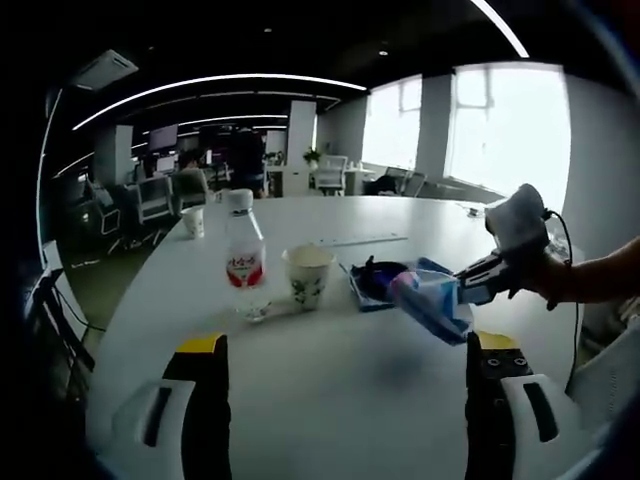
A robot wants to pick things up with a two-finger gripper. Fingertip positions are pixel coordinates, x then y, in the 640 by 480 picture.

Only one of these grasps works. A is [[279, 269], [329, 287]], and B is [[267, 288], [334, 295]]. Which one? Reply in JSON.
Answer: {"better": "A", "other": "slips"}

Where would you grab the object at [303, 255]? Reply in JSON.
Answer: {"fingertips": [[282, 267], [338, 278]]}

